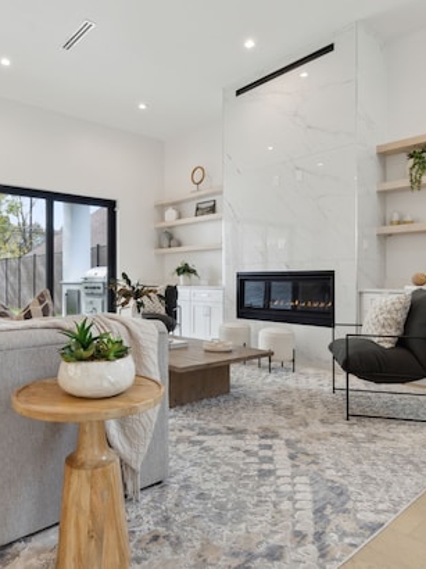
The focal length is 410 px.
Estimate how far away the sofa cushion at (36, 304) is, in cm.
218.4
